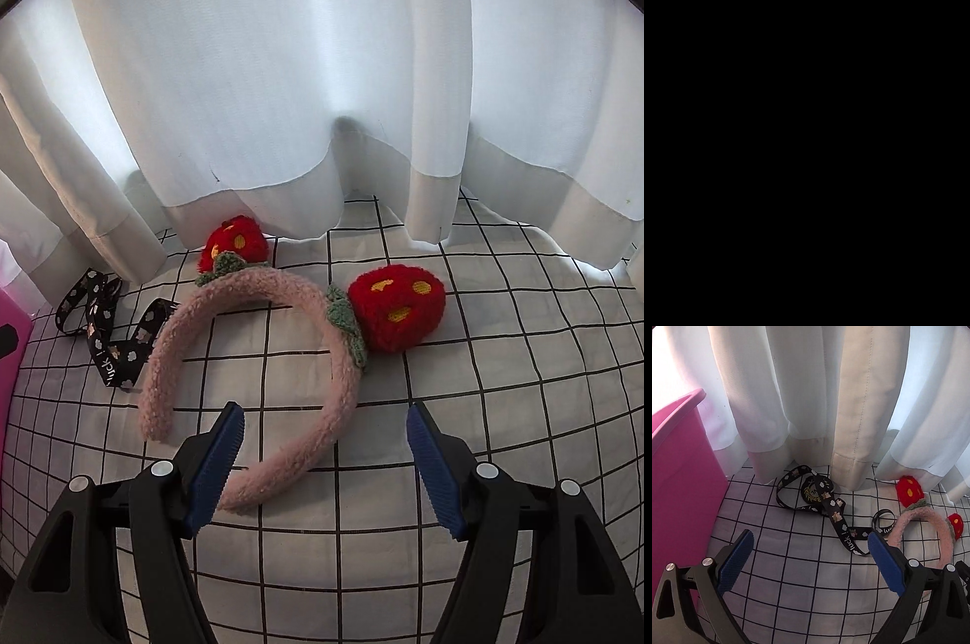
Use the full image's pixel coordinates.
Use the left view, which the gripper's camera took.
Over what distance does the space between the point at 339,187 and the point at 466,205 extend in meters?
0.129

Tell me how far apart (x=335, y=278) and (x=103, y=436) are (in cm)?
23.5

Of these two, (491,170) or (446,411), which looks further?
(491,170)

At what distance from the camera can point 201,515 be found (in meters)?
0.065

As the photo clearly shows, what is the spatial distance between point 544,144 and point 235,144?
237mm

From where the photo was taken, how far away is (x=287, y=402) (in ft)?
0.625

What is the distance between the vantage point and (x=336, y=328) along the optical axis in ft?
0.582

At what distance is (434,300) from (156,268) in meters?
0.256

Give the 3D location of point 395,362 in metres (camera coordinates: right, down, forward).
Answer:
(0.048, 0.026, 0.193)

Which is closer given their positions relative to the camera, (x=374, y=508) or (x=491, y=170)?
(x=374, y=508)

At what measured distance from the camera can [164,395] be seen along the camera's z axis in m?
0.191

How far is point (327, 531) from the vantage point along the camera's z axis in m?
0.145

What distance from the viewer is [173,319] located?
0.666ft

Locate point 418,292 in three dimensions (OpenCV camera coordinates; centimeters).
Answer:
(5.9, -1.8, 18.2)

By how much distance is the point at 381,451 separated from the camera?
16.6 cm

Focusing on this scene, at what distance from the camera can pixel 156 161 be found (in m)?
0.168

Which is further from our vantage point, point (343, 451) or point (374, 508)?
point (343, 451)
